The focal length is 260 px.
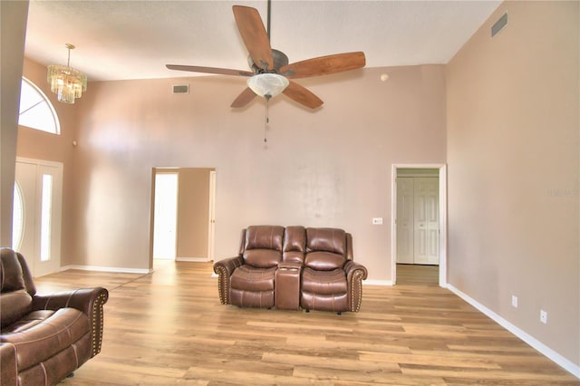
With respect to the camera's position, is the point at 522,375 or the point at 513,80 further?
the point at 513,80

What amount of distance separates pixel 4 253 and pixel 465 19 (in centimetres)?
542

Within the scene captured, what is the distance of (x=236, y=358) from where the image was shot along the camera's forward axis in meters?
2.29

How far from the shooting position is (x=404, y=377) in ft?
6.75

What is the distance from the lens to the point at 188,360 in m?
2.26

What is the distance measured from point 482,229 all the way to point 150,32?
5248mm

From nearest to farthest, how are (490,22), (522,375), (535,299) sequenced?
(522,375), (535,299), (490,22)

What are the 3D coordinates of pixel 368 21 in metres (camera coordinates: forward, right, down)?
(3.37, 1.01, -2.21)

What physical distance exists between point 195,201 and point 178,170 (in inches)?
32.9

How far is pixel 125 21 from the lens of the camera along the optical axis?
3.46m

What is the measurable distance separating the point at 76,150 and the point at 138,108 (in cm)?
155

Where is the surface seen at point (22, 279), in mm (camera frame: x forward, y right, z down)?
(2143, -2187, 707)

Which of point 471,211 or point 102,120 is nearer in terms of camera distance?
point 471,211

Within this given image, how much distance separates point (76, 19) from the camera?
3.43 metres

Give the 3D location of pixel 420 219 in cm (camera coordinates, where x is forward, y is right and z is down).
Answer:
(605, 300, 62)

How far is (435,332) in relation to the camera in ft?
9.23

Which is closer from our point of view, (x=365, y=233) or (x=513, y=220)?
(x=513, y=220)

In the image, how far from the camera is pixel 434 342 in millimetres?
2604

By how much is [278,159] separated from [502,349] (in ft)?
12.5

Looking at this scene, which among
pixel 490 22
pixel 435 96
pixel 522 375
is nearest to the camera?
pixel 522 375

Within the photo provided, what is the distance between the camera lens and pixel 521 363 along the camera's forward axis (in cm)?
226

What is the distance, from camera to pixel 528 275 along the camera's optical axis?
2.63 m

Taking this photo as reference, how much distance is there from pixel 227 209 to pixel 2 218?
112 inches
